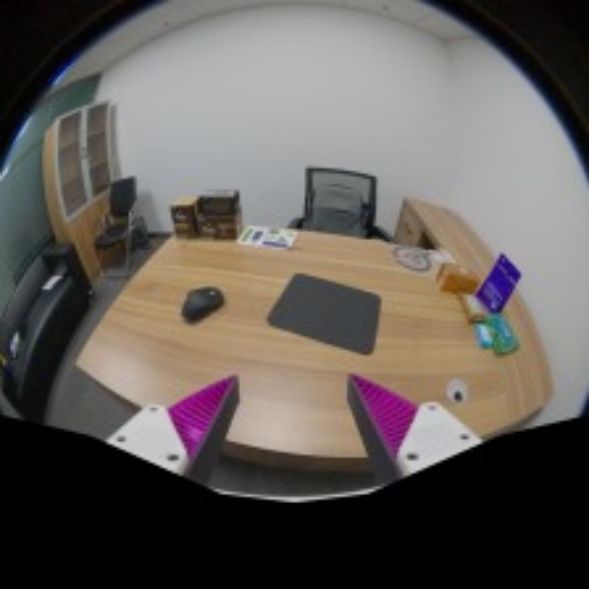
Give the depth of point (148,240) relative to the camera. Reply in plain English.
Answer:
The distance between the lens and point (148,240) is 205.3 centimetres.
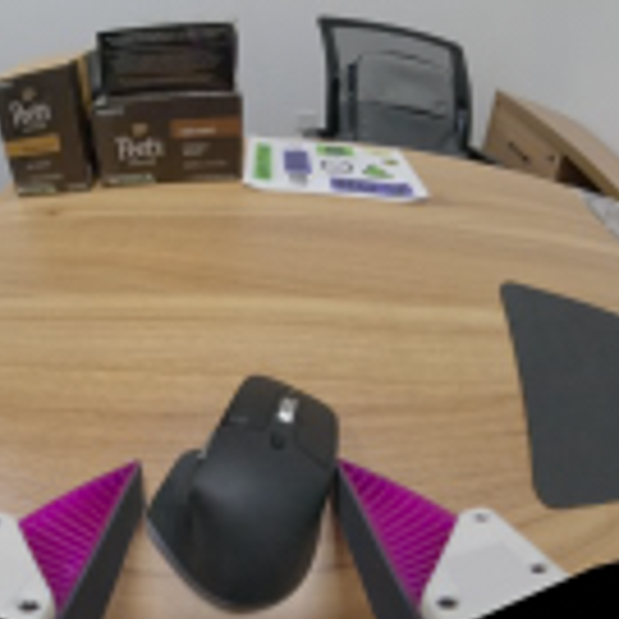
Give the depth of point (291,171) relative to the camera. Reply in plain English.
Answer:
The distance between the lens and point (291,171) is 42.5 centimetres.
